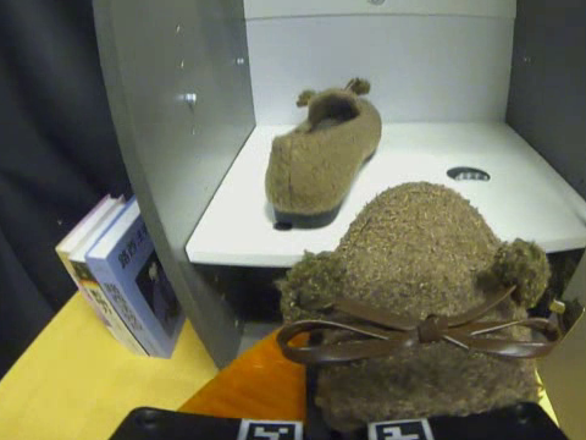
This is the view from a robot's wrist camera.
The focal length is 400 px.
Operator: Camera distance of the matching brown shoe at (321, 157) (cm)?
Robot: 28.1
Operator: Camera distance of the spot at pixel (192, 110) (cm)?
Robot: 29.7
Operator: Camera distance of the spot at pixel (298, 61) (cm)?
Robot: 46.9
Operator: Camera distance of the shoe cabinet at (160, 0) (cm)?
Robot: 21.7
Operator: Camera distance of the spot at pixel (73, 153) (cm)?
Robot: 70.8
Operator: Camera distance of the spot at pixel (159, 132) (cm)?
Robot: 24.4
